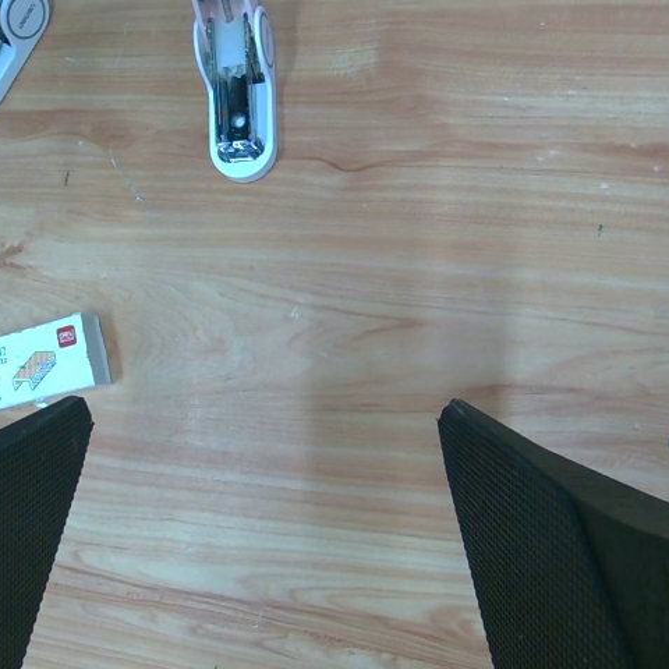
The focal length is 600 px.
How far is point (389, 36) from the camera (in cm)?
24.4
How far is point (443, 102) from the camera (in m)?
0.238
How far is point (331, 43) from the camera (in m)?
0.249
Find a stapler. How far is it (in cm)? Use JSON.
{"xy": [248, 138], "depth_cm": 23.9}
